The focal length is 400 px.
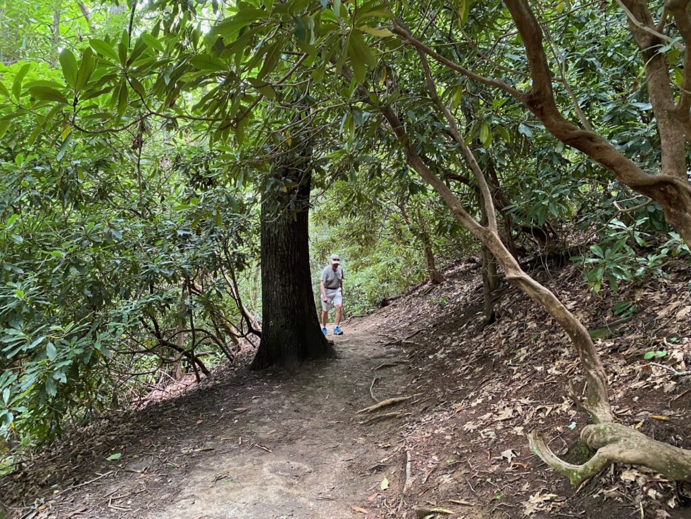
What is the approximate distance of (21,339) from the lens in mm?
3109

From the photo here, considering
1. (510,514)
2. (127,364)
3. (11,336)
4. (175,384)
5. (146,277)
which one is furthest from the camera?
(175,384)

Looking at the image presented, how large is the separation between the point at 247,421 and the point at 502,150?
3940mm

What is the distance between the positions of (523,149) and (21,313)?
4.72 metres

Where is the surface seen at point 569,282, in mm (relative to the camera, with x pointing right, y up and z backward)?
(2483, -251, -4473)

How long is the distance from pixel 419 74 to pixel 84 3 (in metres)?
5.82

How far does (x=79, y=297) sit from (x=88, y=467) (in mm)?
1526

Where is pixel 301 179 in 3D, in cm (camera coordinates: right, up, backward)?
(-54, 98, -492)

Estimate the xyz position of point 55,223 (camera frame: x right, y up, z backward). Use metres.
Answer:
(-2.92, 0.36, -4.05)

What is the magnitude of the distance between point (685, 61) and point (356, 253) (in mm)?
10034

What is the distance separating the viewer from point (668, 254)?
12.1ft

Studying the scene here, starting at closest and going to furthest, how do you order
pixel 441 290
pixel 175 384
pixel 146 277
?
pixel 146 277 < pixel 175 384 < pixel 441 290

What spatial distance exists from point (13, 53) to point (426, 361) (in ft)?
23.8

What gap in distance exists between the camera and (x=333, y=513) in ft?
9.16

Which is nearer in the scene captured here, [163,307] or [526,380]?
[526,380]

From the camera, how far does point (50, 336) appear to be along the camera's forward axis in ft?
10.5

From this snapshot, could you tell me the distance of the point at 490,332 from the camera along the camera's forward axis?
4832 mm

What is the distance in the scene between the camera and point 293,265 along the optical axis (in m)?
5.62

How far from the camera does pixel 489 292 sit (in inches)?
201

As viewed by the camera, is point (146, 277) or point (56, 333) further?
point (146, 277)

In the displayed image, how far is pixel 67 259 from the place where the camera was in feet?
11.6

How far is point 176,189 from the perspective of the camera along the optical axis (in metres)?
5.73

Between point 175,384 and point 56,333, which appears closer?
point 56,333
